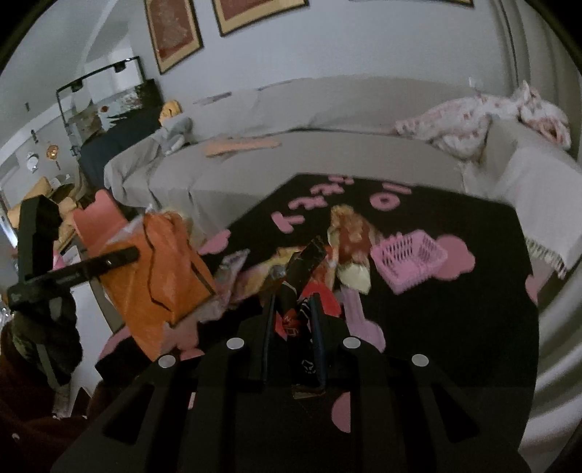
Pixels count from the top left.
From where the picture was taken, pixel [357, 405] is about 0.048 meters away.
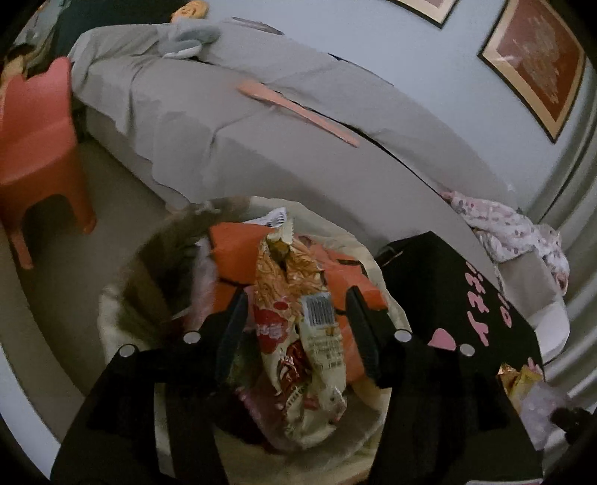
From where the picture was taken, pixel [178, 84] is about 0.543 meters away.
